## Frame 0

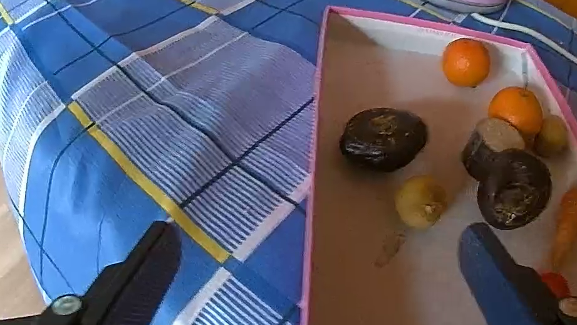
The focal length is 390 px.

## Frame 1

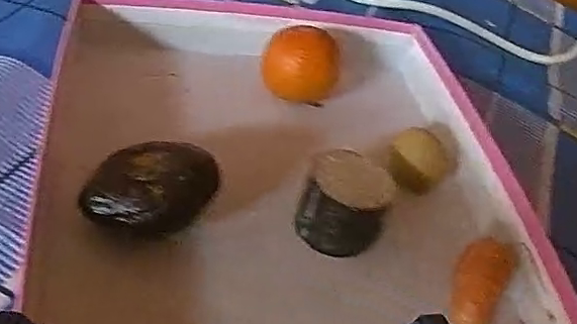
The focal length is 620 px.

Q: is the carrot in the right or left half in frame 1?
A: right
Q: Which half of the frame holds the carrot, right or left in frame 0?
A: right
